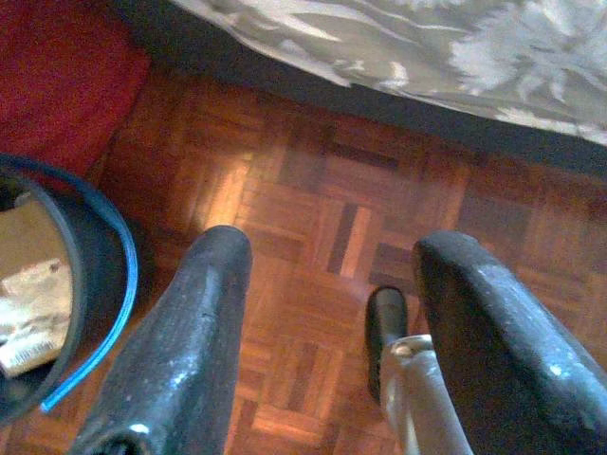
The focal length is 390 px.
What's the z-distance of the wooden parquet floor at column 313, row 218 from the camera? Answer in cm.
Around 66.4cm.
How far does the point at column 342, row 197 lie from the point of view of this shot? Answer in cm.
Around 66.6cm.
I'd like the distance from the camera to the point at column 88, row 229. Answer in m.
0.423m or so.
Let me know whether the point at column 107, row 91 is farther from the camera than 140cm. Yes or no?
No.
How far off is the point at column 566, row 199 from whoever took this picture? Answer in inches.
Approximately 26.4in.
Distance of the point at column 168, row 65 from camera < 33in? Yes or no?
Yes.
